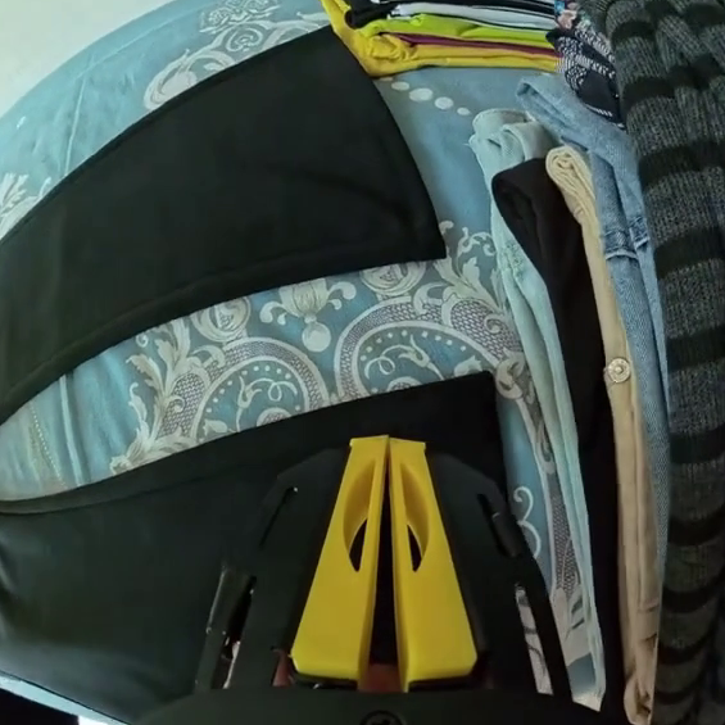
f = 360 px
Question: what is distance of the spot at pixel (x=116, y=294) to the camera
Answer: Approximately 282 millimetres.

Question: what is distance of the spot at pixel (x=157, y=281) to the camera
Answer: Approximately 277 millimetres.

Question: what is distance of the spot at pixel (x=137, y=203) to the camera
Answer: Approximately 300 millimetres.

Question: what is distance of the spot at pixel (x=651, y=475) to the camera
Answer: Approximately 125 millimetres.

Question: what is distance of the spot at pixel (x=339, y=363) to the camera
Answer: Approximately 245 millimetres.

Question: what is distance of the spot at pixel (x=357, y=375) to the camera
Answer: Approximately 242 millimetres.

